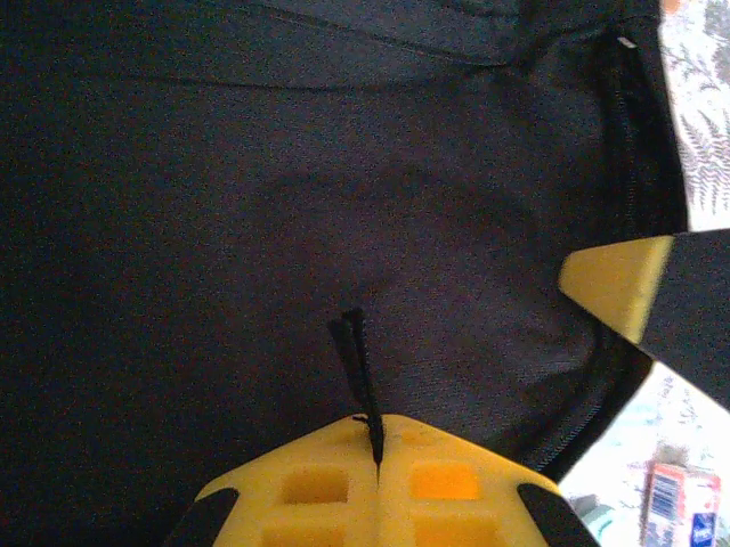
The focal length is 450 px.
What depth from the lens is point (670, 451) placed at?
0.364 meters

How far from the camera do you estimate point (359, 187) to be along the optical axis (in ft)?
0.685

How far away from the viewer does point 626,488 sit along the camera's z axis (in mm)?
338

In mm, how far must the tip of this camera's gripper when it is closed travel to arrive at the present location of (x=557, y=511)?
42

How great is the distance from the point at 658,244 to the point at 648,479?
11.94 inches

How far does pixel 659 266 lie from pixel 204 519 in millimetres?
142

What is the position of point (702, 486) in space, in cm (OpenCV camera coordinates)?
(25.2, 16.0, 33.3)

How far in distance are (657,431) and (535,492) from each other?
0.374 metres

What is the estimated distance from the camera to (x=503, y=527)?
0.058 metres

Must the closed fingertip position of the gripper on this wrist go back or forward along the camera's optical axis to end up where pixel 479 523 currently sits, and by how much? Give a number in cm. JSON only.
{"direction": "back", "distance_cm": 3.4}

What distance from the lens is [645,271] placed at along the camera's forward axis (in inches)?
5.46

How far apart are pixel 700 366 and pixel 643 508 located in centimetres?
29.1

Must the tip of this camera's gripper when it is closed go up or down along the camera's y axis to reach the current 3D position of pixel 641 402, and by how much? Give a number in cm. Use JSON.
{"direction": "down", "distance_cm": 6.8}

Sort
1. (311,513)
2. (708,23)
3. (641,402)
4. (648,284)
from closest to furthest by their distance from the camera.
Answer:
1. (311,513)
2. (648,284)
3. (641,402)
4. (708,23)

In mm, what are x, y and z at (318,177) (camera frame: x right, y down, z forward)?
(-23, -44, 201)

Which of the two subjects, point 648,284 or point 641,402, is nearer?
point 648,284

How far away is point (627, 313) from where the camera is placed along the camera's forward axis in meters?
0.141

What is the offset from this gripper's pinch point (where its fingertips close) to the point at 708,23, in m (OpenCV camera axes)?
(0.323, -0.275, 0.328)

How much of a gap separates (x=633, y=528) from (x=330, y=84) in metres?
0.386

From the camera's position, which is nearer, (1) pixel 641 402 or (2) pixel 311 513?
(2) pixel 311 513

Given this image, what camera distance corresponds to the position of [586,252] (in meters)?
0.162

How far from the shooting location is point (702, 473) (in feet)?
1.131

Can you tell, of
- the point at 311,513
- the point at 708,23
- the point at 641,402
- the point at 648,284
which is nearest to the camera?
the point at 311,513

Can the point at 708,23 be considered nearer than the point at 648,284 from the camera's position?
No

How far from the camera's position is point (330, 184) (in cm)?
20.3

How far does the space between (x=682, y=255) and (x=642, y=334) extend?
27 millimetres

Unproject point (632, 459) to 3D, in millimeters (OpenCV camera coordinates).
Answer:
(206, 145, 343)
